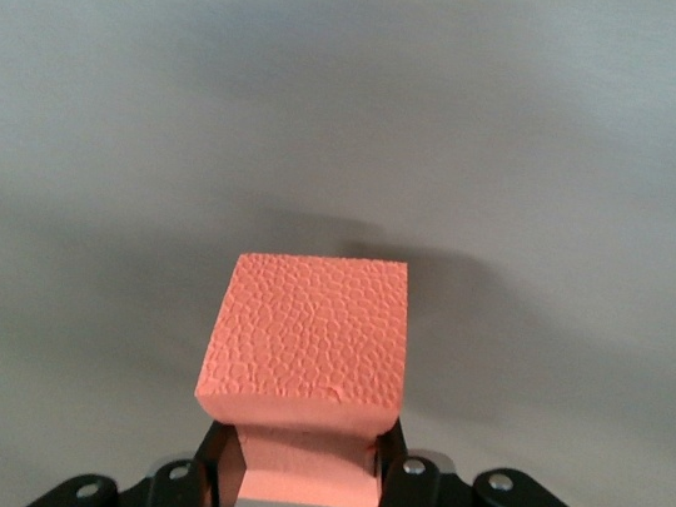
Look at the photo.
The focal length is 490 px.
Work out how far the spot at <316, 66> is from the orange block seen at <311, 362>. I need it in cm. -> Looks like 11.5 centimeters.
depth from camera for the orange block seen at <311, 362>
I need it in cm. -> It's roughly 13.2 centimeters from the lens.
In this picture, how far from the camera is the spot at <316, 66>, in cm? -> Around 18.6 centimeters.
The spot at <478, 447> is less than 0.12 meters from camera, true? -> no
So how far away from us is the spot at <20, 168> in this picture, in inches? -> I'd estimate 9.7 inches.
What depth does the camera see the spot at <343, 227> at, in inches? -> Looks like 8.2 inches.
